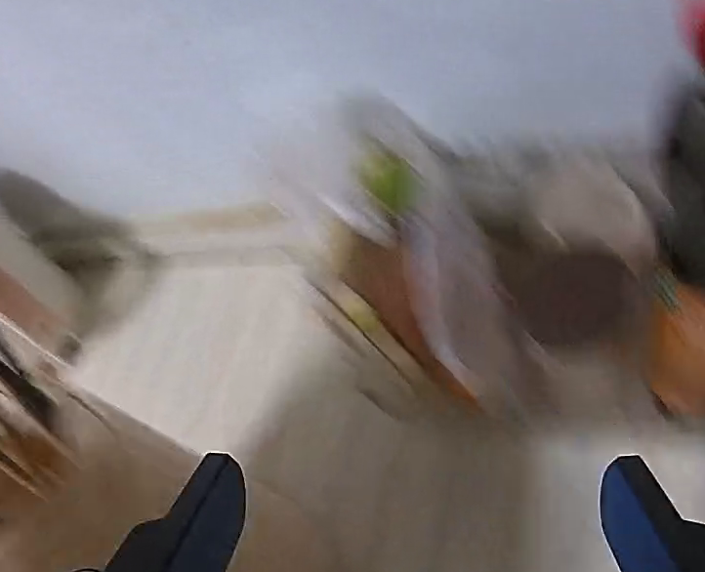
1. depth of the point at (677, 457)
Around 30.3 cm.
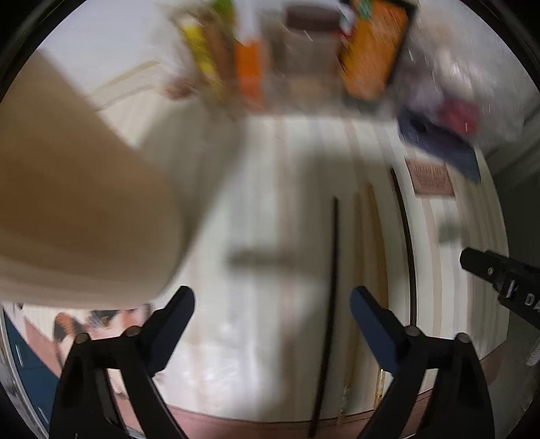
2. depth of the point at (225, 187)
Around 19.6 cm.
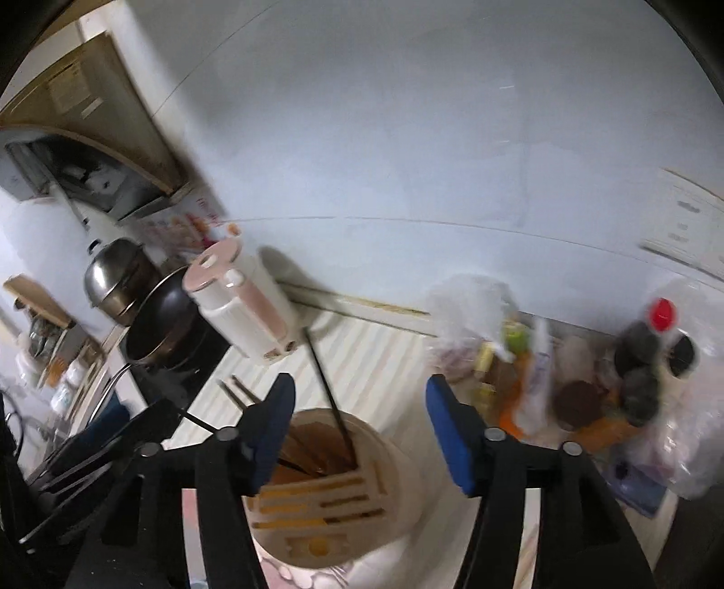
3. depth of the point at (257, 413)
Around 8.9 cm.
